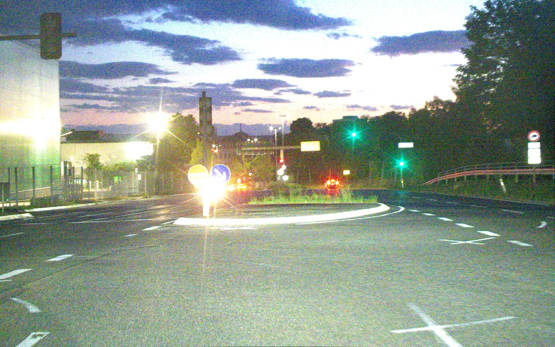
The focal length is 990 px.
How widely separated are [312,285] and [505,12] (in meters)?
63.0

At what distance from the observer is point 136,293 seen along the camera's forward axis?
12.4m

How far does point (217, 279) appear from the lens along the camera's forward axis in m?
14.0

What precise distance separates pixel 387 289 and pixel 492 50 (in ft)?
199

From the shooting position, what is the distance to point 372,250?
1885cm

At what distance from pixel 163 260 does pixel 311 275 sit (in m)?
3.56

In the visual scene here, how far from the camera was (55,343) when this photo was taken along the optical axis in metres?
8.82

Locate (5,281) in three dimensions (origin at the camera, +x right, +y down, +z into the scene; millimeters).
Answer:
(-3829, 1565, 14028)

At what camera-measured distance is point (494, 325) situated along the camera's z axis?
9.89m

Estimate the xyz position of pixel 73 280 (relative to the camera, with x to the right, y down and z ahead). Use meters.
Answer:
(-2.81, 1.52, 13.73)

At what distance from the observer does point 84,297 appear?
12.1 meters

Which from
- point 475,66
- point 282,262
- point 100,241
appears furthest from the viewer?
point 475,66

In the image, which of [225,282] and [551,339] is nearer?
[551,339]

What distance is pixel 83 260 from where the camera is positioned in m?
17.1

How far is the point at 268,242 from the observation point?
2103 cm

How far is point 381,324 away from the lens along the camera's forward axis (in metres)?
9.97

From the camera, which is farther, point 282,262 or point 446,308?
point 282,262

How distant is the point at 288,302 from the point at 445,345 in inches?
121

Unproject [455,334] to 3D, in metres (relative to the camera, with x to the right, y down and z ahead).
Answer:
(1.71, 1.55, 9.39)

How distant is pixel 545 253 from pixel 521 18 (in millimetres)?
50052

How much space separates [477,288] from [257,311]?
11.6ft

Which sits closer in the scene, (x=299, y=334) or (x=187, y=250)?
(x=299, y=334)

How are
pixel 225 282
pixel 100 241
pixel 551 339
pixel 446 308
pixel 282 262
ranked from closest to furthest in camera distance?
pixel 551 339, pixel 446 308, pixel 225 282, pixel 282 262, pixel 100 241
